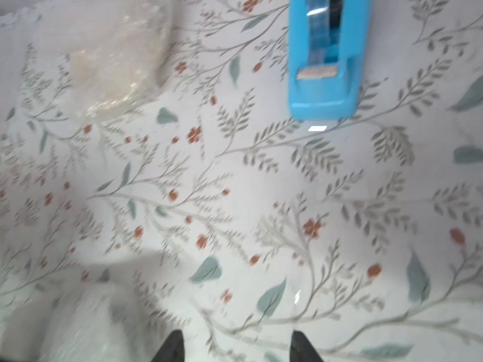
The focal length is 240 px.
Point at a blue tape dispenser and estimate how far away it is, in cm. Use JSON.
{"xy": [328, 23], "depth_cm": 16.5}
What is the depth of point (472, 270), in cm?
14.2
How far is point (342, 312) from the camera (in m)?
0.166
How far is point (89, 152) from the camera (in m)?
0.309
